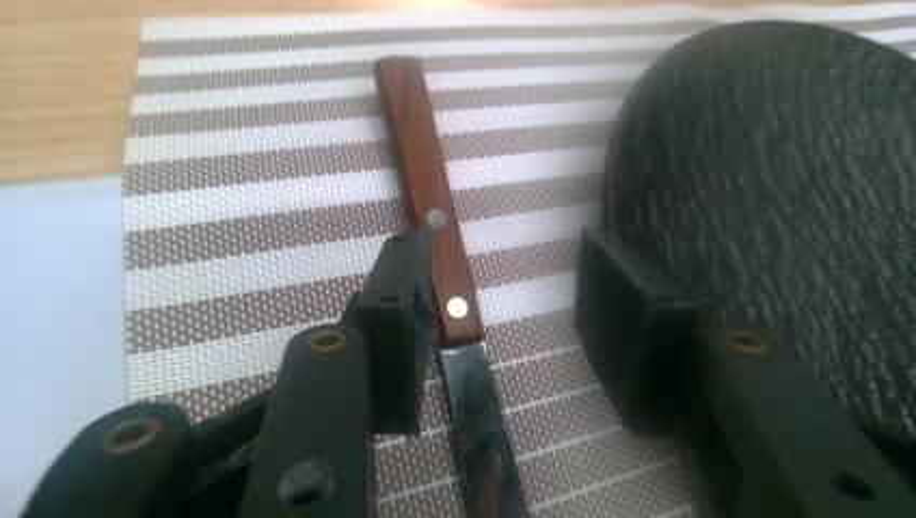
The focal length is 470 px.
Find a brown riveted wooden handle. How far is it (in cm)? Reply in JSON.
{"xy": [398, 80], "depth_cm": 15.5}
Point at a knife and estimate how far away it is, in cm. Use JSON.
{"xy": [491, 480], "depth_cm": 12.0}
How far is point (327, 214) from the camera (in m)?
0.14
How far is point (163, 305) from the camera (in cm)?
12.2
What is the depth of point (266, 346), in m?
0.12
